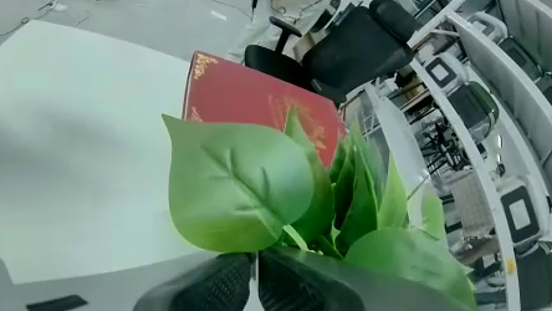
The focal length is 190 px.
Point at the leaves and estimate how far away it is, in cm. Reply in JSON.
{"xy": [244, 181], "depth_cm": 9.3}
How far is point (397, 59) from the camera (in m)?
0.77
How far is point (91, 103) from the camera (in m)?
0.18
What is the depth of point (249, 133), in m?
0.10
